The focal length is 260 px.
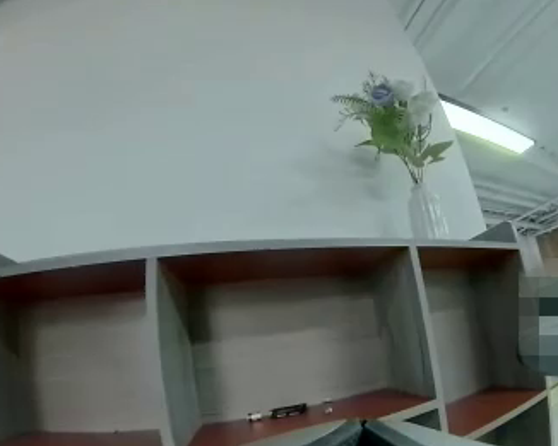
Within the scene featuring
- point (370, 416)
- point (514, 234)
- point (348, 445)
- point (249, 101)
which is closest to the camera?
point (348, 445)

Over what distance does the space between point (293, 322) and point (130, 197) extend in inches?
13.54

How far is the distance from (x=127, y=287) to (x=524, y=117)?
313.3cm

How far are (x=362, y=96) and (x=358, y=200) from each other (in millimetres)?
189

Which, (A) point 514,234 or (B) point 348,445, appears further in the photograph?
(A) point 514,234

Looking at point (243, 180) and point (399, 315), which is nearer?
point (399, 315)

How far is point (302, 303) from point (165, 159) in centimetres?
35.3

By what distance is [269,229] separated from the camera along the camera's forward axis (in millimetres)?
448

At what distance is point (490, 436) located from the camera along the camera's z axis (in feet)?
0.903

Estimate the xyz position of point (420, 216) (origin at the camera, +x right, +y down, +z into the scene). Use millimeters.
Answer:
(227, -21, 389)

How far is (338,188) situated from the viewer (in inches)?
19.77

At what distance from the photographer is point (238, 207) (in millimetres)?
461

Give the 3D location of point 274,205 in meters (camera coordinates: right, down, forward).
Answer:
(-0.008, -0.030, 0.469)

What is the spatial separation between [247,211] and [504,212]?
4.565 m

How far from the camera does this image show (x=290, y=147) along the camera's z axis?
1.741 ft

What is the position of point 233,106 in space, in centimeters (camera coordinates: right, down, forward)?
(-9.9, -24.1, 56.3)

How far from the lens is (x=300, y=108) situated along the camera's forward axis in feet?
1.917

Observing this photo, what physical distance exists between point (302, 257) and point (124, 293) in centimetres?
27.3

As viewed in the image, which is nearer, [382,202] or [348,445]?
[348,445]

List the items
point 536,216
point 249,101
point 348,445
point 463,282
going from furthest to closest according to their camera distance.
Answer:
point 536,216
point 249,101
point 463,282
point 348,445

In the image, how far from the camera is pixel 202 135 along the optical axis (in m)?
0.521

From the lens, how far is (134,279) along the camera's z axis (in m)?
0.329

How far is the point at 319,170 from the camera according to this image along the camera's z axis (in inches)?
20.31
